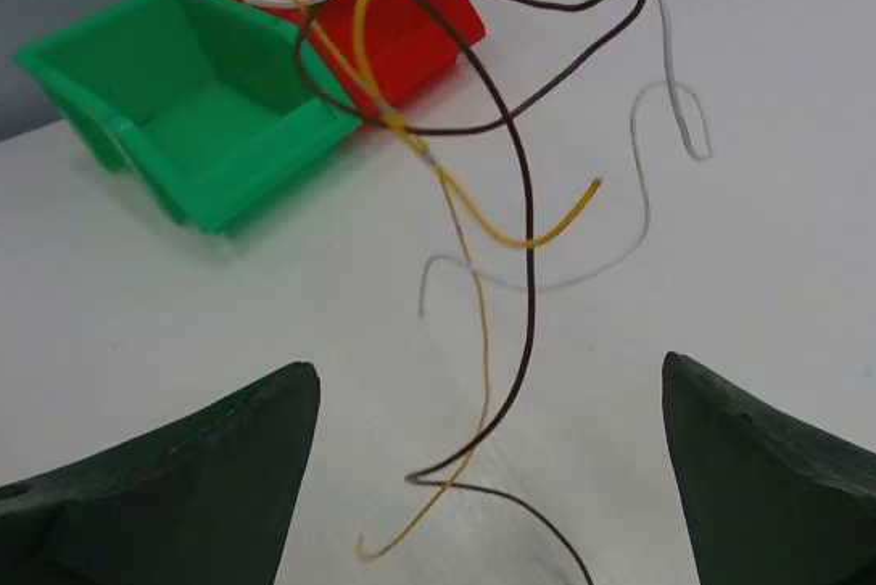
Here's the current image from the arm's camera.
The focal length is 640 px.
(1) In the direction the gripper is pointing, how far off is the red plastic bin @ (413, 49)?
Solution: approximately 32.4 cm
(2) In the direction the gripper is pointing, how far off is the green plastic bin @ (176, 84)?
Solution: approximately 34.4 cm
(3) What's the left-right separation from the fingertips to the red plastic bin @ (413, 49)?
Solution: left 6.0 cm
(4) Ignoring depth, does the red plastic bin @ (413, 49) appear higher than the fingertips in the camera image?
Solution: yes
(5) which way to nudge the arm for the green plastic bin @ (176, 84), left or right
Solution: left
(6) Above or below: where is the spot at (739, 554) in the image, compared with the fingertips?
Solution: below
